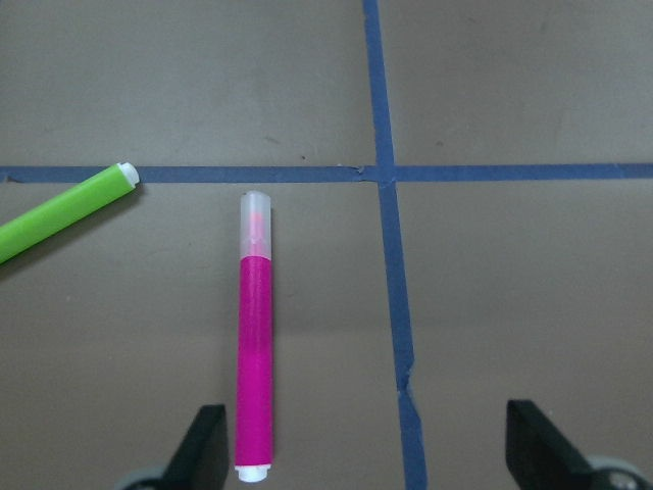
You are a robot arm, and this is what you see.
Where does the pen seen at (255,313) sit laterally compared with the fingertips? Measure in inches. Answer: The side offset from the fingertips to the pen seen at (255,313) works out to 1.9 inches left.
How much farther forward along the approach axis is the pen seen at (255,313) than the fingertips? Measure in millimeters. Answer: The axial distance from the jaws to the pen seen at (255,313) is 66 millimeters.
